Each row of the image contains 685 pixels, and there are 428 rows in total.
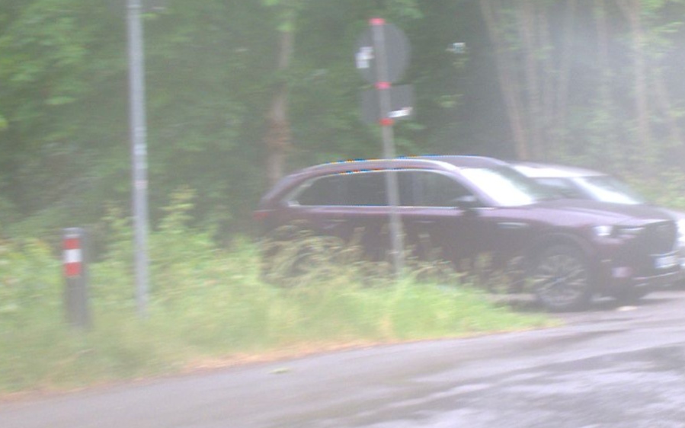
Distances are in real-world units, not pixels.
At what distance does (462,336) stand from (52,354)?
532 centimetres

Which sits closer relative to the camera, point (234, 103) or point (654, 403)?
point (654, 403)

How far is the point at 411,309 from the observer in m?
21.7

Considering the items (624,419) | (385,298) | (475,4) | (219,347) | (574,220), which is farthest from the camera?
(475,4)

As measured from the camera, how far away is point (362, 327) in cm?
2076

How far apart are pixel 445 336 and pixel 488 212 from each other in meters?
7.62

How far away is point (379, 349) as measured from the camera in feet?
66.8

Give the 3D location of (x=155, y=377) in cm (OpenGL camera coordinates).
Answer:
(-125, -109, -1747)

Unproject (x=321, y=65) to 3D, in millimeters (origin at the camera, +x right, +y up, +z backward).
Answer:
(-389, 2751, -48526)

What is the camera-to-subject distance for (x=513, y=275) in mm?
24216

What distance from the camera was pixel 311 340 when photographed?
19.9 meters

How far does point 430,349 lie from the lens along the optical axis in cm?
2010

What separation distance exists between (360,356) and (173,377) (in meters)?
2.12

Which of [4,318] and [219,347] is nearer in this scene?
[4,318]

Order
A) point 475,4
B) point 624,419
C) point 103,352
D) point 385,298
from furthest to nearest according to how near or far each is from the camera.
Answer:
point 475,4 → point 385,298 → point 103,352 → point 624,419

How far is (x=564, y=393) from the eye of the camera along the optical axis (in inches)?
618

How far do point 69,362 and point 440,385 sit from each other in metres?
2.54

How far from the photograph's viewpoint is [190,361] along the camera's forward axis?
18232mm

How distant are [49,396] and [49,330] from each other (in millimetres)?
3380

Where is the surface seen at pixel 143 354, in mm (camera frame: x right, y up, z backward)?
(-1350, -949, -17724)

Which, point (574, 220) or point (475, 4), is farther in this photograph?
point (475, 4)

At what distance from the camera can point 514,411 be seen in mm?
14490

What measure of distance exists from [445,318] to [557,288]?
6.53 metres
